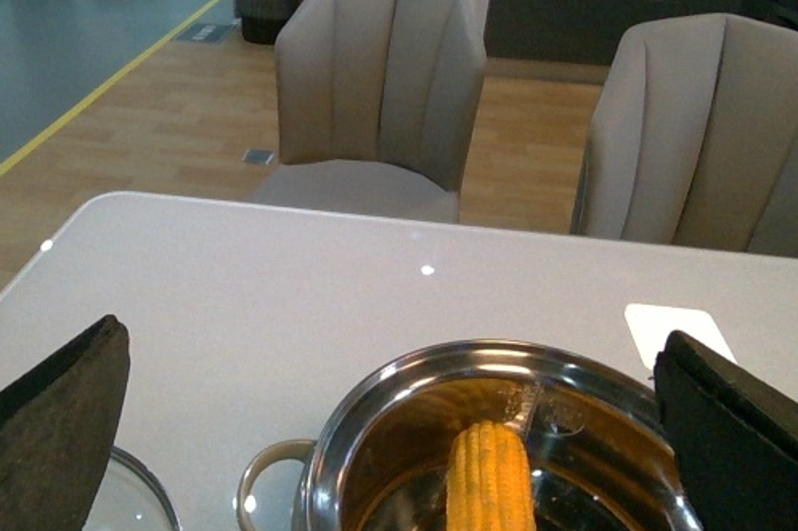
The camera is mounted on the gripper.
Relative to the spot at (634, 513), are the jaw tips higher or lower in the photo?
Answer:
higher
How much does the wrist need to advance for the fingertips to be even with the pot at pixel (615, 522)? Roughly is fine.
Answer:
16cm
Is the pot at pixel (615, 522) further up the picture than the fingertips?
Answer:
no
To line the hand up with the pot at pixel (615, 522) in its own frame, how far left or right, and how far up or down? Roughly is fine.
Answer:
16cm right, 29cm down
